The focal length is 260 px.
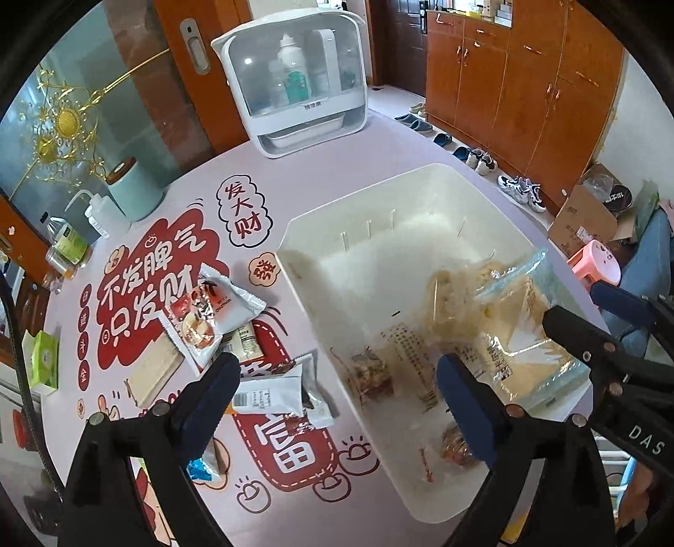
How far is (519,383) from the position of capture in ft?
0.605

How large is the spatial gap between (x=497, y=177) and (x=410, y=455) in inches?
68.01

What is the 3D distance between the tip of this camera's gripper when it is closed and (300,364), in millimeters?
126

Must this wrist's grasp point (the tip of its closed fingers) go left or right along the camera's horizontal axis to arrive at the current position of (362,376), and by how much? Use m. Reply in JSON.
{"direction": "right", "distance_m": 0.024}

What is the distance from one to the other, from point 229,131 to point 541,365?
715mm

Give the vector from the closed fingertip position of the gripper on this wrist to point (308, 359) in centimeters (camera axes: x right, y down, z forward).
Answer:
(-2.9, 4.5, 14.1)

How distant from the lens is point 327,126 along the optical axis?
1.455ft

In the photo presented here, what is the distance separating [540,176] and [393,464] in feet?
5.662

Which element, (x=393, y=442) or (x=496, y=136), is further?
(x=496, y=136)

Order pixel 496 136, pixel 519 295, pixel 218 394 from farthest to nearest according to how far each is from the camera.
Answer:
pixel 496 136, pixel 519 295, pixel 218 394

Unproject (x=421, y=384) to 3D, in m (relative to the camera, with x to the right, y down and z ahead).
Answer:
(0.077, 0.089, 0.211)

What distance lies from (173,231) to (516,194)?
1675 mm

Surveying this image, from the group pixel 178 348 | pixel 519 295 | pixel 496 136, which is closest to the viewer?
pixel 519 295

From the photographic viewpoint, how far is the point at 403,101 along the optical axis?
2.027 metres

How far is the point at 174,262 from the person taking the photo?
369 millimetres

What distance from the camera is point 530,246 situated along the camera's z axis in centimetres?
20.9

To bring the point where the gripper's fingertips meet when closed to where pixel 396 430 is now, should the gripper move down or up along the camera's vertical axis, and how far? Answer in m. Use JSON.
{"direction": "down", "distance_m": 0.104}

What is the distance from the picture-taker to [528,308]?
18.8 cm

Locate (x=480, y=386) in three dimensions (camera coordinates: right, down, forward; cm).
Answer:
(5.3, 3.7, 7.9)

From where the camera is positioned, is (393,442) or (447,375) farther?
(393,442)

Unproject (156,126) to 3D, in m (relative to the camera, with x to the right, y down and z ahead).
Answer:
(-0.422, -0.374, 0.415)

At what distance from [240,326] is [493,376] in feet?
0.857

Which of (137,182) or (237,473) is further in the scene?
(137,182)

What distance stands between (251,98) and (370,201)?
0.298 metres

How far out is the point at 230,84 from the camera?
0.310 metres

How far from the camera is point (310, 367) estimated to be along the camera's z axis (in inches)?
10.50

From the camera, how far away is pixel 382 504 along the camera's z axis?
185 millimetres
